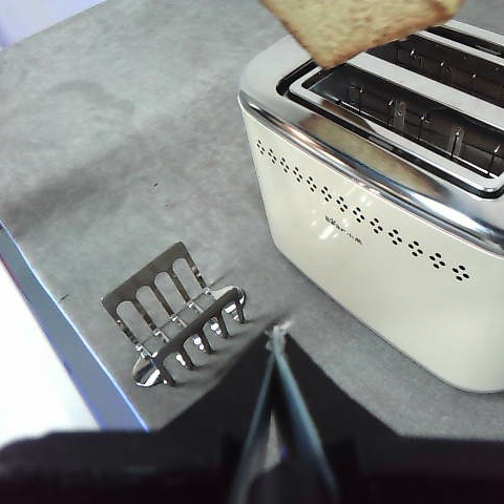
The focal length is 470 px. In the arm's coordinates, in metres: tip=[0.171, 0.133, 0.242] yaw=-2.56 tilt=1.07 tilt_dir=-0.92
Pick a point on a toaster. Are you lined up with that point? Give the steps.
Toaster: at (435, 172)
Where the gripper would land, going straight down: below the picture
Offset right in the picture ≈ 0.071 m
Offset up in the picture ≈ 0.119 m
Picture right, in the arm's axes = (cos(yaw), sin(yaw)) = (cos(-2.56), sin(-2.56)) = (-0.836, -0.549)
Picture up, in the arm's axes = (-sin(yaw), cos(yaw)) = (0.549, -0.836)
Move = offset right * picture right + offset up * picture up = 0.071 * (-0.836, -0.549) + 0.119 * (0.549, -0.836) = (0.006, -0.138) m
Goal = tip + move = (0.171, 0.133) + (0.006, -0.138) = (0.177, -0.005) m
Distance to move = sqrt(0.006^2 + (-0.138)^2) = 0.138 m
Lined up (within 0.02 m)? 0.138 >= 0.02, so no
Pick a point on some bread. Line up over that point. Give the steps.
Bread: at (334, 28)
Where the gripper would land, going straight down: below the picture
Offset right in the picture ≈ 0.024 m
Offset up in the picture ≈ 0.160 m
Picture right, in the arm's axes = (cos(yaw), sin(yaw)) = (cos(-2.56), sin(-2.56)) = (-0.836, -0.549)
Picture up, in the arm's axes = (-sin(yaw), cos(yaw)) = (0.549, -0.836)
Move = offset right * picture right + offset up * picture up = 0.024 * (-0.836, -0.549) + 0.160 * (0.549, -0.836) = (0.068, -0.147) m
Goal = tip + move = (0.171, 0.133) + (0.068, -0.147) = (0.239, -0.014) m
Distance to move = sqrt(0.068^2 + (-0.147)^2) = 0.162 m
Lined up already (within 0.02 m)? 0.162 >= 0.02, so no
